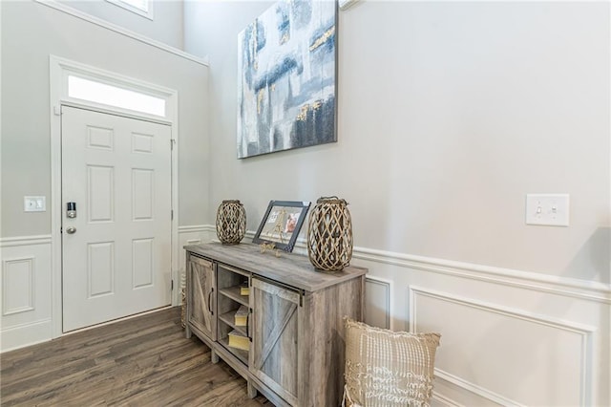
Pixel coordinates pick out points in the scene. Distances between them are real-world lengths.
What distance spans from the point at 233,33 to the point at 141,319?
3138mm

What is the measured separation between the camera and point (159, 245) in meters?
2.98

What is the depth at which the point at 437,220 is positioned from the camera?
140cm

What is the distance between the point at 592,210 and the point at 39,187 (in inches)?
142

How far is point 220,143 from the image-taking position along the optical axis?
3.13 metres

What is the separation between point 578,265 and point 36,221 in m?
3.58

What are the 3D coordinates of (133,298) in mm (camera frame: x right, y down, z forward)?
(-1804, 995, 2793)

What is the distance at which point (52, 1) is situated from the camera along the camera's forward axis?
2.34 meters

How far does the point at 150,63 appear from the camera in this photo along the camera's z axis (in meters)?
2.90

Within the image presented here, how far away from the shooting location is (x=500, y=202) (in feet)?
3.95

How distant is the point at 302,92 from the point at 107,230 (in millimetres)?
2311

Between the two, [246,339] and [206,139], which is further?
[206,139]

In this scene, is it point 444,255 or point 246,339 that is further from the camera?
point 246,339

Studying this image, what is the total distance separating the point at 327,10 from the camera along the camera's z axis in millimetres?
1847

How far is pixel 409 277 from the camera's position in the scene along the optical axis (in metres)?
1.51

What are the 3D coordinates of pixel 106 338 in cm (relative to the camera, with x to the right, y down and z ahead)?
(-174, 118, 234)

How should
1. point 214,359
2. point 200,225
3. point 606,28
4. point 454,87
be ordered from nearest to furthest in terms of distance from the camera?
point 606,28
point 454,87
point 214,359
point 200,225

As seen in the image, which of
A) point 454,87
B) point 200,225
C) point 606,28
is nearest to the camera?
point 606,28

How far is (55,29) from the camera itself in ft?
7.75

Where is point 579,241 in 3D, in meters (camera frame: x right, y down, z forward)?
(1.05, 0.15, 1.03)

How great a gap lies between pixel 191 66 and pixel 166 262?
232 cm

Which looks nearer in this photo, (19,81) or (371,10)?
(371,10)

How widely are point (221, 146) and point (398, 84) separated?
2.20 metres
